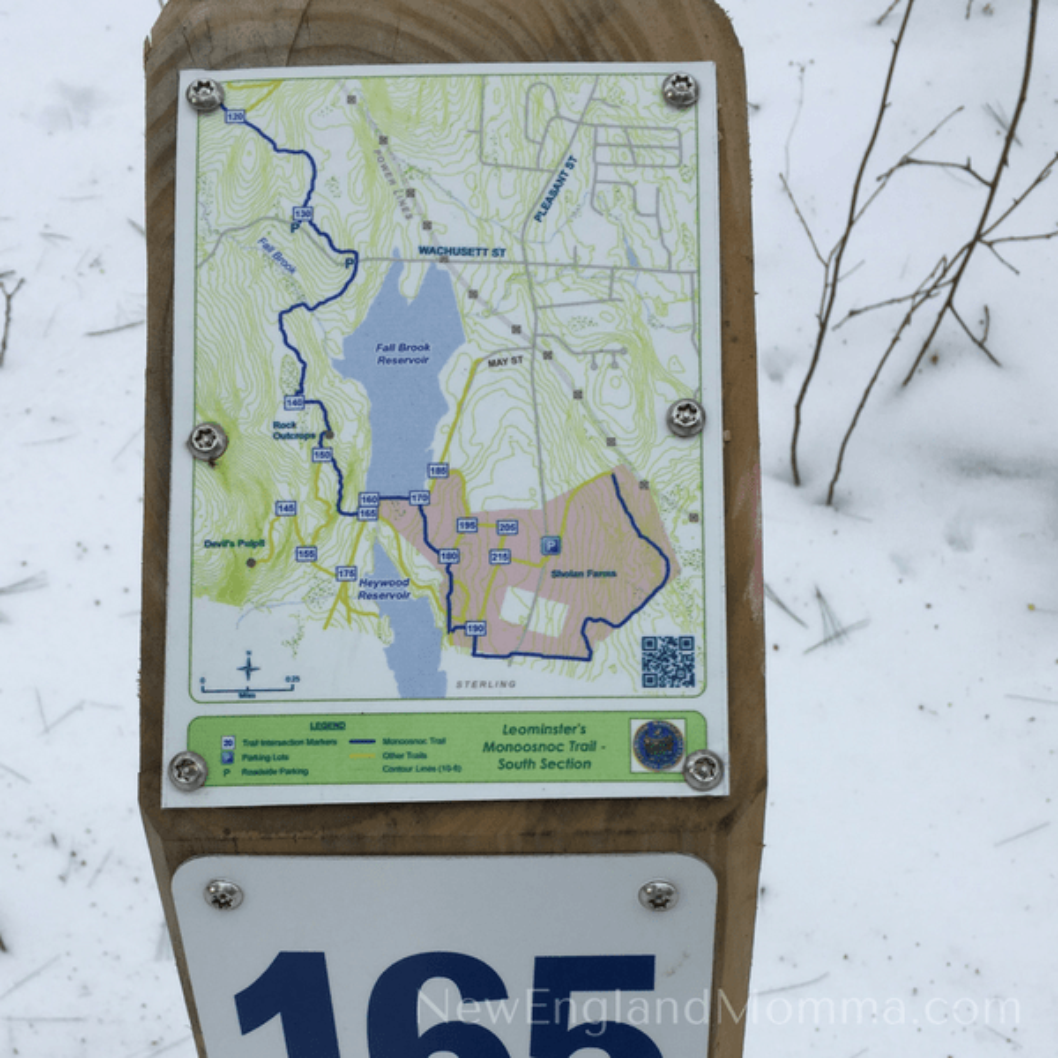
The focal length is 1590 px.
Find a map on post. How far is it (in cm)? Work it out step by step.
Pixel: (445, 434)
Opposite edges: (439, 799), (455, 69)
Size in pixels = sqrt((455 - 439)**2 + (799 - 69)**2) = 730 px
True size ~ 16.9 cm
Distance = focal length * true size / size in pixels = 1590 * 16.9 / 730 = 36.8 cm
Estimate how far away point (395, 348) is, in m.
0.369
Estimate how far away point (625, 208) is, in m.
0.370
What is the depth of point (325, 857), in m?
0.367
